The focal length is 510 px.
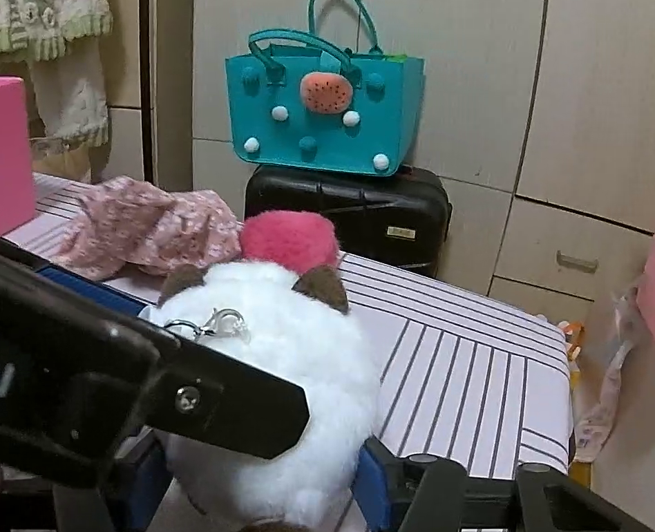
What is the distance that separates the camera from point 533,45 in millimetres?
863

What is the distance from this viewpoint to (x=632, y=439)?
84.5 cm

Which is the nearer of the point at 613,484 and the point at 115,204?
the point at 115,204

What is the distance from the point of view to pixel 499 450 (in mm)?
204

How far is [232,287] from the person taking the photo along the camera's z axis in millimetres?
131

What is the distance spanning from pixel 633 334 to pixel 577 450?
0.298 meters

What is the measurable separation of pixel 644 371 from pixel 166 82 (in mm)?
1228

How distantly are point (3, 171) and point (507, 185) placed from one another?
914mm

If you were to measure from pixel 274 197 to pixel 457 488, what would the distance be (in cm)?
81.6

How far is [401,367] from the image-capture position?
24.6 centimetres

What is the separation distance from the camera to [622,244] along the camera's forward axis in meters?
0.983

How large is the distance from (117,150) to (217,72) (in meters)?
0.445

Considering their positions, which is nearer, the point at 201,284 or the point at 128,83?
the point at 201,284

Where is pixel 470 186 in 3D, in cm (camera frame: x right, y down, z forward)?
(29.4, -16.4, 101.9)

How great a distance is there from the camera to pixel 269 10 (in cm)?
94.1

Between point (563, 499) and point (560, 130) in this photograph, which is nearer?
point (563, 499)

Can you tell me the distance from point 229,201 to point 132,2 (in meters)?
0.570

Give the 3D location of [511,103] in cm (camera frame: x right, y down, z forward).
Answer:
(36.2, -31.7, 92.5)

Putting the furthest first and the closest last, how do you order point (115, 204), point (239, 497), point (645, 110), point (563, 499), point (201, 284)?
point (645, 110), point (115, 204), point (201, 284), point (239, 497), point (563, 499)

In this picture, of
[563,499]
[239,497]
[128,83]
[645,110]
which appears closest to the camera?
[563,499]

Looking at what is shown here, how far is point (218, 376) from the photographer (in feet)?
0.288

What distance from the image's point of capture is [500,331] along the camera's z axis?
0.289 meters

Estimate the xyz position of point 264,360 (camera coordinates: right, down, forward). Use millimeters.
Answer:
(-14, 22, 116)
